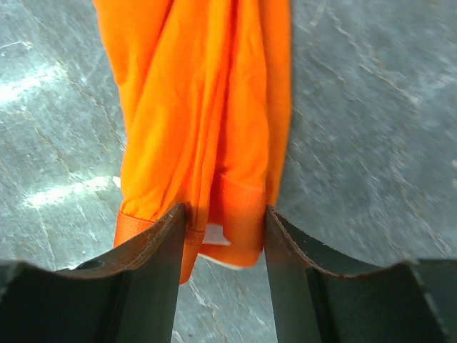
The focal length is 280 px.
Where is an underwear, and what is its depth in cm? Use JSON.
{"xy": [207, 107], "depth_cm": 12.9}
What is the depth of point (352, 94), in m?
0.14
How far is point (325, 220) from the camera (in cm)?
16.2
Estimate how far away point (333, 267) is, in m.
0.07
